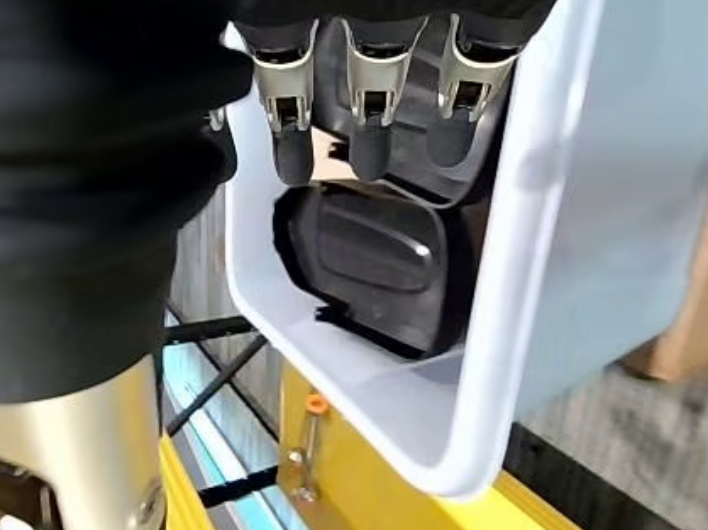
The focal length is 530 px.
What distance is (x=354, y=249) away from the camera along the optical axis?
19.22 inches

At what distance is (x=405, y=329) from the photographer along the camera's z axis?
0.47 meters

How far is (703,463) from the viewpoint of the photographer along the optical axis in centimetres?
57.5

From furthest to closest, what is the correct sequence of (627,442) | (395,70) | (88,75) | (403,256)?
(627,442), (403,256), (395,70), (88,75)

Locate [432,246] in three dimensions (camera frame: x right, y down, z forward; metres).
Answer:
(0.063, -0.015, 0.426)

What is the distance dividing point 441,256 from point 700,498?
426mm

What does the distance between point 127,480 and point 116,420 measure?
0.036ft

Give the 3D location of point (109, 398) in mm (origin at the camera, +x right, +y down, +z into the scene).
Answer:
(-32, 17, 69)

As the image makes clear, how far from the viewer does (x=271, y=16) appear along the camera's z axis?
0.08m

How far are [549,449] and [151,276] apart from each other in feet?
2.48

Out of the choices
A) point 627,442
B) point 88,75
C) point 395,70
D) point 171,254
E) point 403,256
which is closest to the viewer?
point 88,75

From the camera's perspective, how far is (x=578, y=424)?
27.01 inches

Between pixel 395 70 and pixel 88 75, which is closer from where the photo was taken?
pixel 88 75

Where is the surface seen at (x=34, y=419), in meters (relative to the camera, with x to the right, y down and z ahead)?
(-0.039, 0.019, 0.065)

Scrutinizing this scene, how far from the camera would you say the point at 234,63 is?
0.06 m

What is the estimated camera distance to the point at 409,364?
0.47 m

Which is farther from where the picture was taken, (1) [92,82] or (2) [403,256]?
(2) [403,256]

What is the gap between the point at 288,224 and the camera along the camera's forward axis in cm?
54.3

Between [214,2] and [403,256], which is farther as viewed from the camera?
[403,256]

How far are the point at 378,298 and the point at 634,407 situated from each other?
357 mm

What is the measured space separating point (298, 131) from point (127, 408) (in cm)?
11.4

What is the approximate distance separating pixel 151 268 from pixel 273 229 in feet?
1.59

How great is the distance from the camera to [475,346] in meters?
0.33
